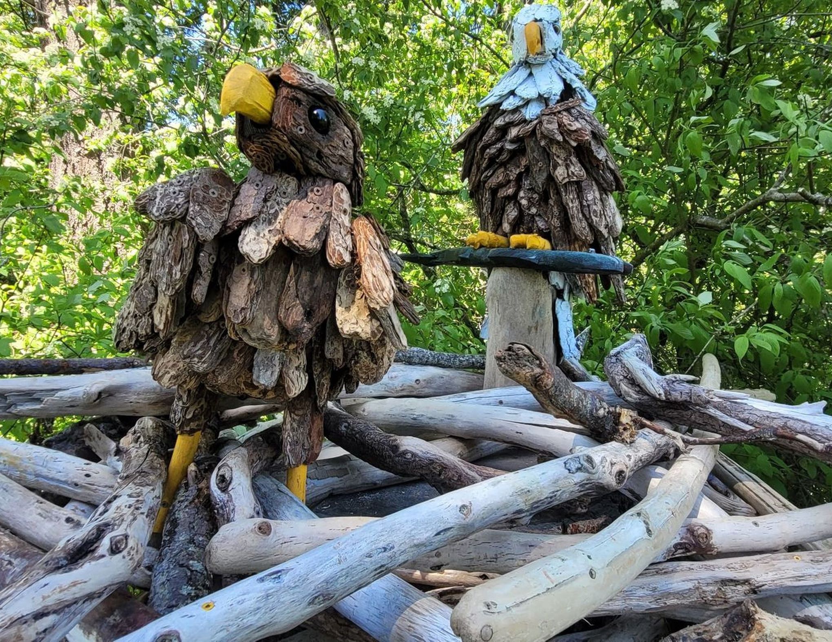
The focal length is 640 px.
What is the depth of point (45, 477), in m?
1.223
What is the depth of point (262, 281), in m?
1.025
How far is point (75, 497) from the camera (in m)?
1.221
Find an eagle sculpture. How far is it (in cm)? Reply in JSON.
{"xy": [268, 272], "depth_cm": 103.3}
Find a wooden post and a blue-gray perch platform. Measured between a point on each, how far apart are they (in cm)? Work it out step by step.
Wooden post: pixel (517, 317), depth ≈ 161.4 cm
Blue-gray perch platform: pixel (526, 260), depth ≈ 145.7 cm
Difference across the image ≈ 12.7 cm
Depth difference = 161.4 - 145.7 = 15.7 cm
Total distance = sqrt(difference across the image^2 + depth difference^2) = sqrt(12.7^2 + 15.7^2) = 20.2 cm
